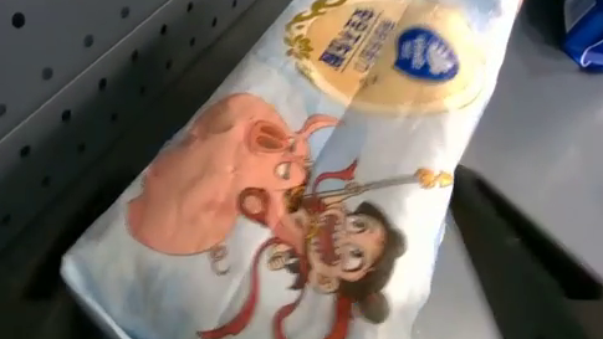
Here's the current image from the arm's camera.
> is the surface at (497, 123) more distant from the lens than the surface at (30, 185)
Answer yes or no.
yes
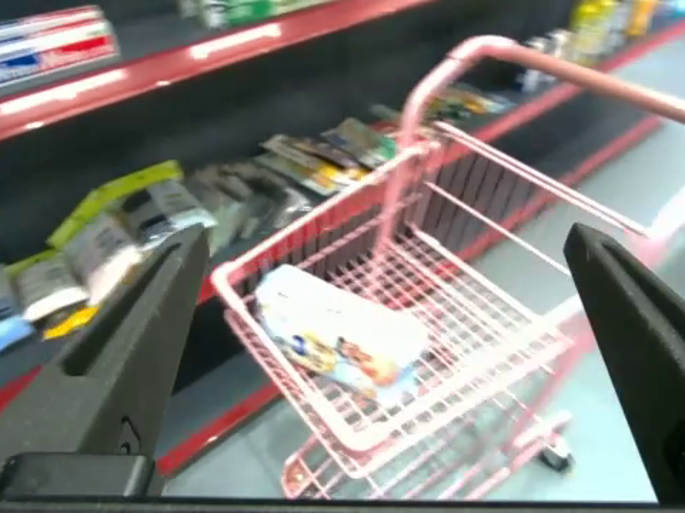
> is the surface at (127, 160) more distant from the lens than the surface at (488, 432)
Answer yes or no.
no
